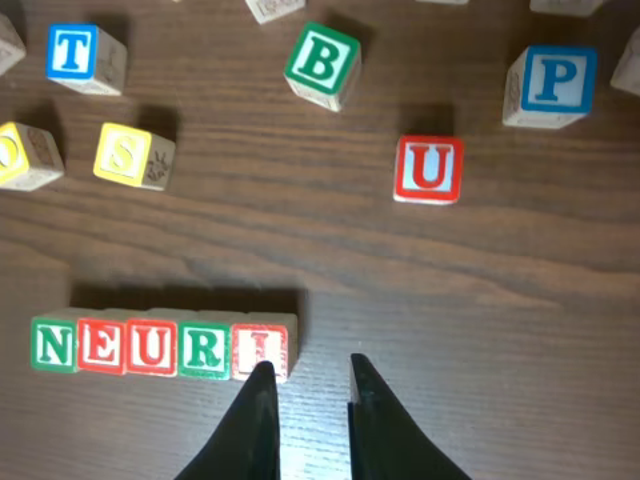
Give me the depth of pixel column 551, row 222. I need it in inches. Number only.
9.1
Distance of pixel column 551, row 222 relative to pixel column 628, row 130? I need it in inches. Number only.
2.3
Please determine how far apart pixel column 402, row 390 and pixel column 107, row 60 are. I need it in inches. Number only.
9.9
Quick one: depth of pixel column 628, row 130? I need it in inches. Number only.
8.9
Give the depth of pixel column 364, row 306 relative to the camera. I need it in inches. Number only.
9.7
Tell me if pixel column 159, row 220 is beyond 6 inches from the camera. (Y/N)
Y
